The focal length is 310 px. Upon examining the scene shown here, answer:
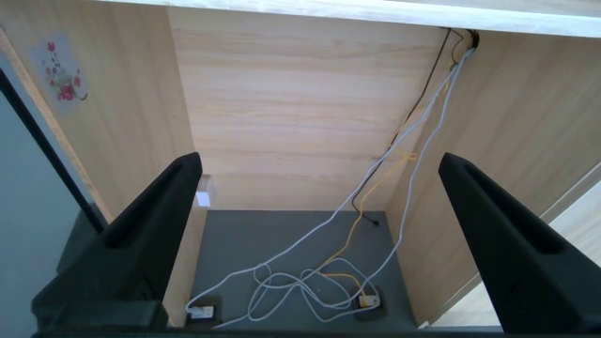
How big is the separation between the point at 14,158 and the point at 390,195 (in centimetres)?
124.7

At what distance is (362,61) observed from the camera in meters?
0.82

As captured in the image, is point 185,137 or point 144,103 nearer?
point 144,103

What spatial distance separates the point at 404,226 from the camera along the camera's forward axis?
3.626 feet

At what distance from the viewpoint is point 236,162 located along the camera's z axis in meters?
1.02

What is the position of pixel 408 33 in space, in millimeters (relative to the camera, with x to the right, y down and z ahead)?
(263, -356, 772)

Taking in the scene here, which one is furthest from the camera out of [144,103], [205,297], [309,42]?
[205,297]

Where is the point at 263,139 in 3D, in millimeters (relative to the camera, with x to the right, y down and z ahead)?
(-119, -116, 964)

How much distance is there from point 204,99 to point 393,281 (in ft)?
2.82

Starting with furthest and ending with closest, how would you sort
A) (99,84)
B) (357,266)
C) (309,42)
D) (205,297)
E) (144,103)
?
(357,266) → (205,297) → (309,42) → (144,103) → (99,84)

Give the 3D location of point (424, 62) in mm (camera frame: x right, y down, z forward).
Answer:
(324, -304, 827)

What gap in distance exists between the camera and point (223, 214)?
1188mm

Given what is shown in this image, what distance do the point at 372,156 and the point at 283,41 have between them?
1.593ft

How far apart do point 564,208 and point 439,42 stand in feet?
1.56

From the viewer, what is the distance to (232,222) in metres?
1.17

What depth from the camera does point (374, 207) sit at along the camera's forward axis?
1255 mm

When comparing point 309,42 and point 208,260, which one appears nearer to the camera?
point 309,42

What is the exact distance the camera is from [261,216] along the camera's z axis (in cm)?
119.9

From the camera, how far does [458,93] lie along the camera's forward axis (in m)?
0.82

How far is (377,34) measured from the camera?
0.77 m

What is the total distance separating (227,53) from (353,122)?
1.347ft

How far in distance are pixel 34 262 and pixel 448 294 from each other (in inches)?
50.54

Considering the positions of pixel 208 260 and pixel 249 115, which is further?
pixel 208 260
